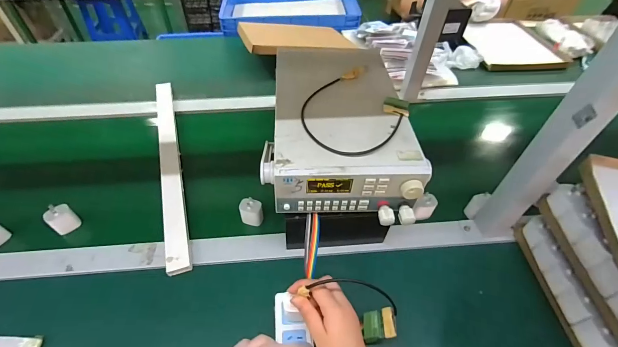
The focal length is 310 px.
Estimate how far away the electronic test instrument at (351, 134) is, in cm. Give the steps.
Opposite edges: (259, 169), (431, 169)
Actual size ≈ 30.3 cm
Size in pixels = 431 - 259 = 172 px
Depth = focal length · actual size / size in pixels = 310 · 30.3 / 172 = 54.6 cm
